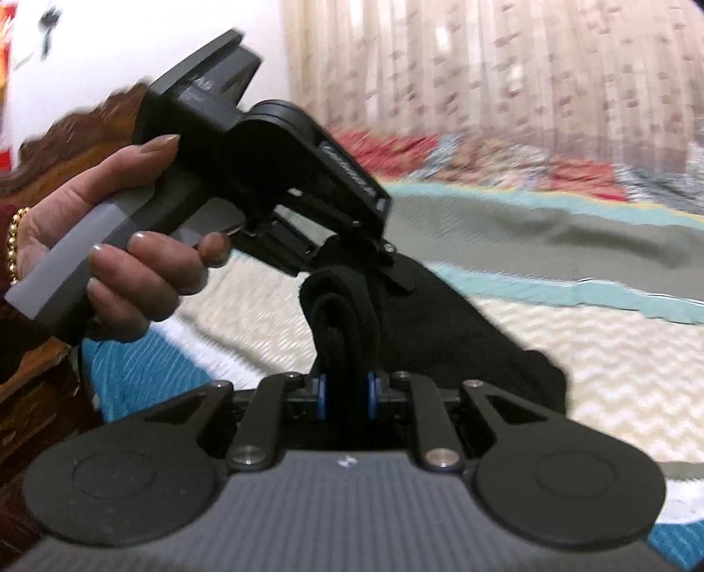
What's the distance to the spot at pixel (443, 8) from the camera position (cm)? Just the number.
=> 99.3
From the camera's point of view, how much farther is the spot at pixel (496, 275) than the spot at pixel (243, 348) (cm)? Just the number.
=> 12.7
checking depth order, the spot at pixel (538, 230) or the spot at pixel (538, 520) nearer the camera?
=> spot at pixel (538, 520)
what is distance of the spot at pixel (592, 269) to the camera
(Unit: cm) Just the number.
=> 45.2
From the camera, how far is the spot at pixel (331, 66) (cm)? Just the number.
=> 136.4
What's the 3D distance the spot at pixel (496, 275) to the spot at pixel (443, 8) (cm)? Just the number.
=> 126.6
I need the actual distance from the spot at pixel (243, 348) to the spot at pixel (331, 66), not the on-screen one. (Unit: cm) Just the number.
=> 150.5
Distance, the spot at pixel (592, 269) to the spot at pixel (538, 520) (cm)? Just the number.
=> 58.0
